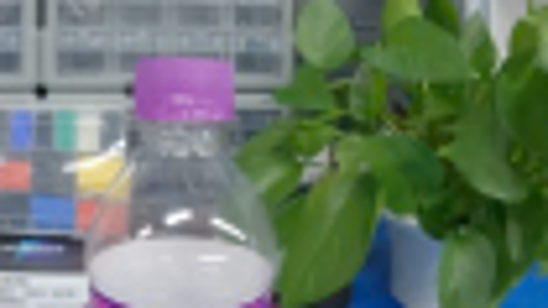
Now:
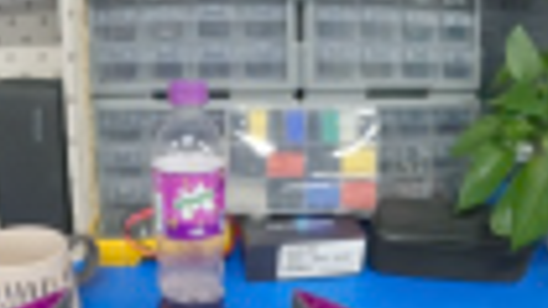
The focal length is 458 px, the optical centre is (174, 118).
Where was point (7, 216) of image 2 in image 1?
out of view
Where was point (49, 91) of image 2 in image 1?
out of view
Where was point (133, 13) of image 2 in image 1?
out of view
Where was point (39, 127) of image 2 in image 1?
out of view
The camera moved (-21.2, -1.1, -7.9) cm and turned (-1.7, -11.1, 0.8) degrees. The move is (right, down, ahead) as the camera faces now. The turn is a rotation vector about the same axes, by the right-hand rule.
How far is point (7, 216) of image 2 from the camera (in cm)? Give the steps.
Match in image 1: out of view, so can't triangulate
Depth by eye ~ 55.5 cm
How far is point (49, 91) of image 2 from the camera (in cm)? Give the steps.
Match in image 1: out of view, so can't triangulate
Depth by eye ~ 51.4 cm
